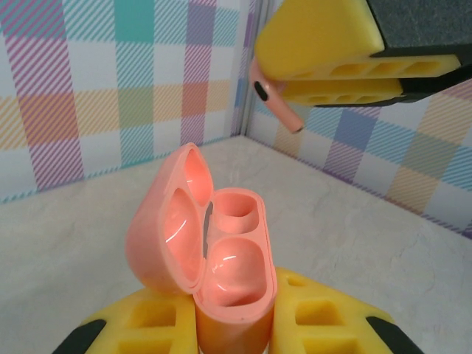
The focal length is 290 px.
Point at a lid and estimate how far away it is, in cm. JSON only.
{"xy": [161, 267], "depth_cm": 5.9}
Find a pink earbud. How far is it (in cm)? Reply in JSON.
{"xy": [266, 88], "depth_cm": 10.3}
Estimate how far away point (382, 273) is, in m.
0.467
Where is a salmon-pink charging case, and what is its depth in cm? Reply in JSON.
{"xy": [231, 284], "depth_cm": 7.5}
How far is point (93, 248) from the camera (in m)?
0.425
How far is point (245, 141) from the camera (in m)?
0.880
